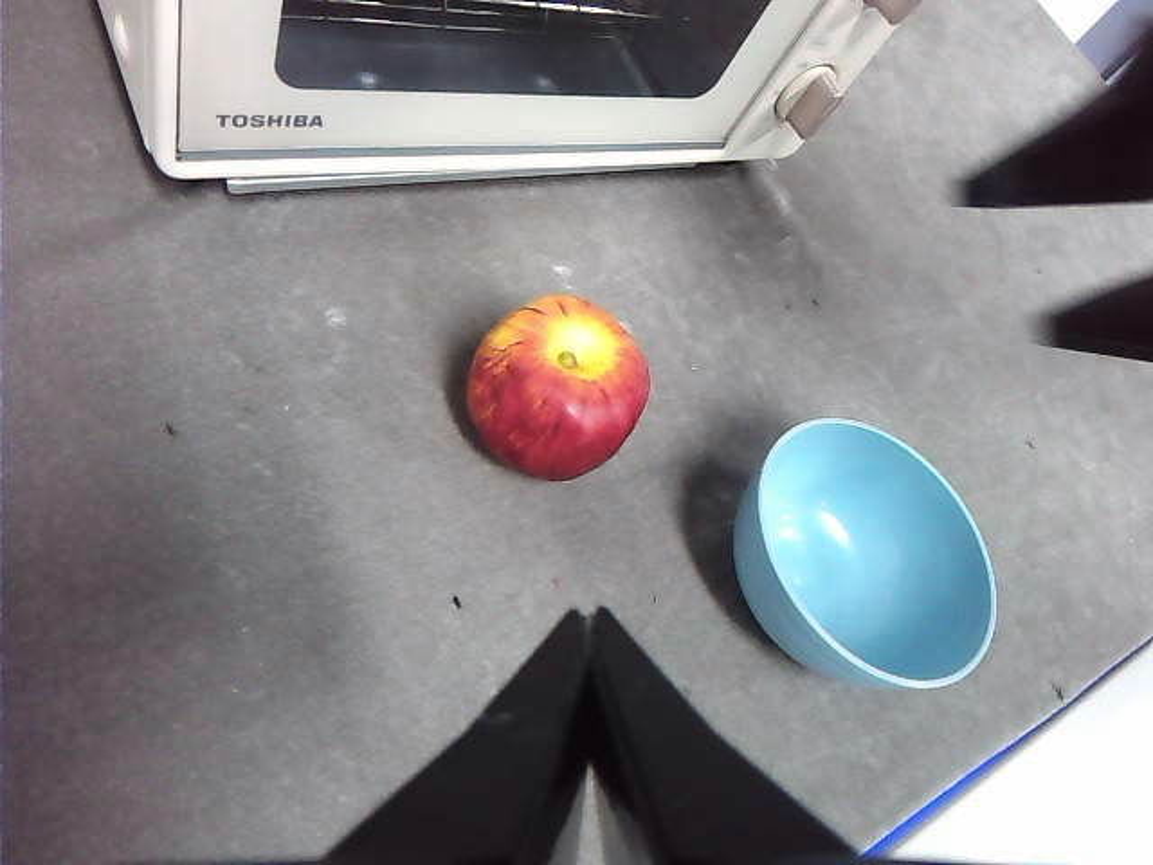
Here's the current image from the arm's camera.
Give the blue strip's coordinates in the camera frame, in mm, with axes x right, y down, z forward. (161, 165, 371)
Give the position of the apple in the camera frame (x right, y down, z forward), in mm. (-11, -18, 315)
